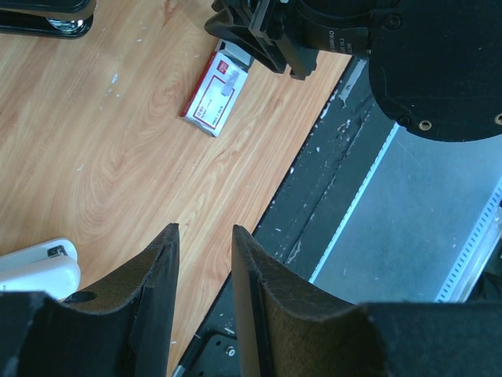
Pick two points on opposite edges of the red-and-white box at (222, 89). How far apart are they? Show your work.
True size ≈ 4.0 cm
Endpoints: (200, 79), (237, 97)
Size in the image = sqrt((237 - 200)^2 + (97 - 79)^2) = 41 px
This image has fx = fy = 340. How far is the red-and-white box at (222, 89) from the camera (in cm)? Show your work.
Depth = focal length * true size / size in the image = 340 * 4.0 / 41 = 33.2 cm
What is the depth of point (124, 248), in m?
0.319
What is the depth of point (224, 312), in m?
0.394
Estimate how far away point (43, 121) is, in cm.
26.3
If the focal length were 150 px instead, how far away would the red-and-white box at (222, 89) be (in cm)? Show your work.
Depth = focal length * true size / size in the image = 150 * 4.0 / 41 = 14.6 cm
